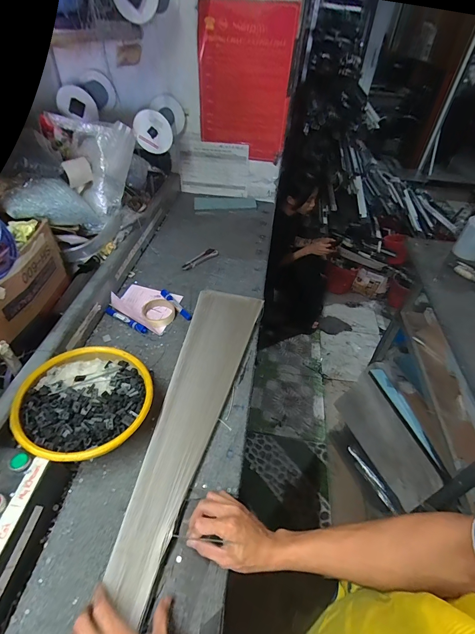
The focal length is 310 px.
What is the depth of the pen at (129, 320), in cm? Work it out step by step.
Opposite edges: (106, 308), (147, 333)
Physical span across the line of sight: about 13.0 cm
Span in the image = sqrt((147 - 106)^2 + (333 - 308)^2) = 48 px
Distance from the camera = focal length * physical span / span in the image = 310 * 13.0 / 48 = 84.0 cm
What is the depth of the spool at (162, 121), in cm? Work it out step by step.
Opposite edges: (137, 144), (182, 107)
Physical span across the line of sight: about 20.2 cm
Span in the image = sqrt((182 - 137)^2 + (144 - 107)^2) = 58 px
Distance from the camera = focal length * physical span / span in the image = 310 * 20.2 / 58 = 108.0 cm
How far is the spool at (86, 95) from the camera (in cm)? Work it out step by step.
Opposite edges: (55, 96), (116, 96)
Physical span across the line of sight: about 20.3 cm
Span in the image = 116 - 55 = 61 px
Distance from the camera = focal length * physical span / span in the image = 310 * 20.3 / 61 = 103.2 cm
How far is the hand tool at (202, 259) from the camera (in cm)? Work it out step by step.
Opposite edges: (181, 268), (217, 250)
Physical span across the line of sight: about 13.3 cm
Span in the image = sqrt((217 - 181)^2 + (268 - 250)^2) = 40 px
Distance from the camera = focal length * physical span / span in the image = 310 * 13.3 / 40 = 103.1 cm
